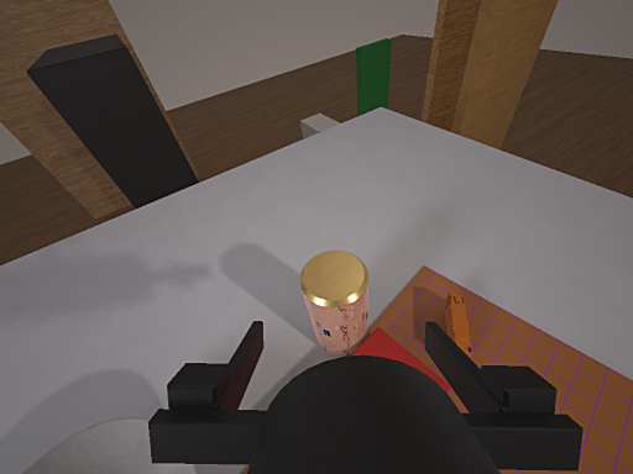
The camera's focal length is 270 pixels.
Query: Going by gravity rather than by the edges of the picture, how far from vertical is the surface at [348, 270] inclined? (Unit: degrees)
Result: 90°
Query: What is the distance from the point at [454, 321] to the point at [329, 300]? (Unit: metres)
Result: 0.161 meters
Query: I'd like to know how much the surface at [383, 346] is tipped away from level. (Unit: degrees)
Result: 0°
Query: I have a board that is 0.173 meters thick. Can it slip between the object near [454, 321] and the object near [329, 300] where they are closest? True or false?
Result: false
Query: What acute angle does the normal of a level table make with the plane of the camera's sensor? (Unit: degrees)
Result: 46°
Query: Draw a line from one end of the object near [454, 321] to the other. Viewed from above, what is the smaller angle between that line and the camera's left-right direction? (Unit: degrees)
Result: 77°
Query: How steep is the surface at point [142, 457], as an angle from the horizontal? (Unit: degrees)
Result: 57°
